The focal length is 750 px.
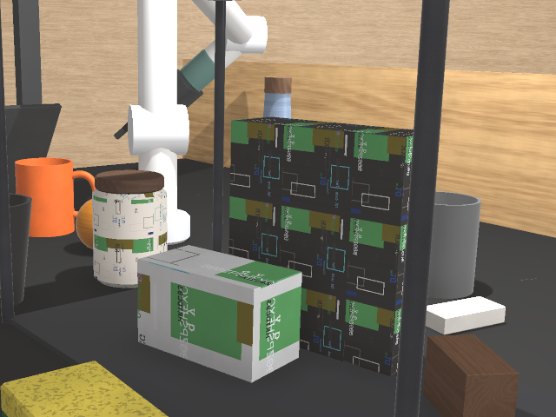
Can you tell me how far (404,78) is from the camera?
1292 millimetres

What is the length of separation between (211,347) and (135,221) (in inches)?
9.50

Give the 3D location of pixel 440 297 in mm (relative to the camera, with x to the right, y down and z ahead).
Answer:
(176, 97, 824)

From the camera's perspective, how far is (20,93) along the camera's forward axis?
201.1cm

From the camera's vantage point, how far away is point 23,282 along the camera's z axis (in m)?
0.765

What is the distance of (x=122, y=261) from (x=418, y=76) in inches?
21.43

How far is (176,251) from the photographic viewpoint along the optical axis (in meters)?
0.671

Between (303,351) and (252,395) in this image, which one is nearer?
(252,395)

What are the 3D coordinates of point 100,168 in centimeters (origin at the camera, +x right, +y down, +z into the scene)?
(-38.7, -8.8, 162.5)

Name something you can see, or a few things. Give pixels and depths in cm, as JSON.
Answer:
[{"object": "box", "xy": [328, 226], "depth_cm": 62.3}, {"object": "mug", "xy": [49, 194], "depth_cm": 101.8}]

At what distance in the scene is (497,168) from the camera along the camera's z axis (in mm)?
1179

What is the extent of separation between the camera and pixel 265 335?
593mm

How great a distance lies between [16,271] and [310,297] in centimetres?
30.7

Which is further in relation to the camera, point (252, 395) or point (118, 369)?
point (118, 369)

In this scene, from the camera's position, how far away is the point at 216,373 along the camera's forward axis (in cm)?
60.2

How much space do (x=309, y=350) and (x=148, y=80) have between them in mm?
475

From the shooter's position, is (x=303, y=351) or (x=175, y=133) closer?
(x=303, y=351)

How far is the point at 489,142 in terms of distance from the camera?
1.184 m
